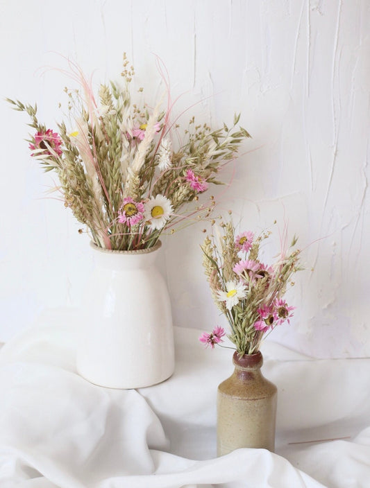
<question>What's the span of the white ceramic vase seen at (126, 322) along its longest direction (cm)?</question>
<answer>That's around 17.7 centimetres.</answer>
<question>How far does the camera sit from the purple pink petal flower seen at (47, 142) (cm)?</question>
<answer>About 124.7 centimetres from the camera.</answer>
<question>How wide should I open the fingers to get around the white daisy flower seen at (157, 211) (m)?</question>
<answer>It's about 0.043 metres across.</answer>
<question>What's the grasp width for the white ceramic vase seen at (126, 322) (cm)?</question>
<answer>I'd estimate 11.4 centimetres.</answer>
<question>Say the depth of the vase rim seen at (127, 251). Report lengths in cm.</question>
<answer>Approximately 126.8 centimetres.</answer>
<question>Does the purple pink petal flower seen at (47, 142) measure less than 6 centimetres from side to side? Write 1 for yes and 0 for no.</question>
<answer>1</answer>
